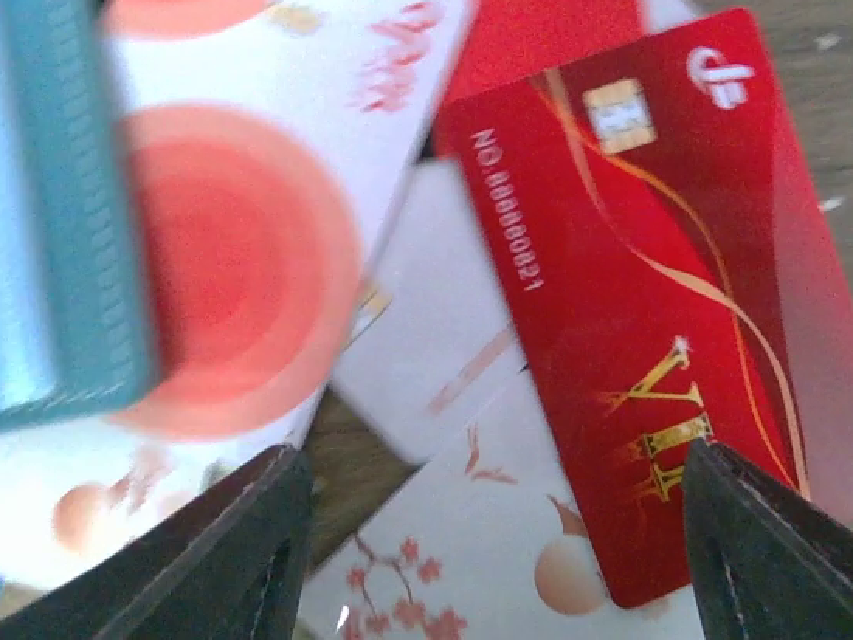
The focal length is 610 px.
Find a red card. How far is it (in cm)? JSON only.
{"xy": [638, 174], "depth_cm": 9.2}
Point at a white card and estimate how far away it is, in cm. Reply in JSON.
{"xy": [476, 553], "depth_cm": 9.1}
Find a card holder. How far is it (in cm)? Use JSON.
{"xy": [73, 341], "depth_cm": 8.8}
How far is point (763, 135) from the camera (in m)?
0.093
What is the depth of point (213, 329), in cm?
8.9
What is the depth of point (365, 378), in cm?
9.0
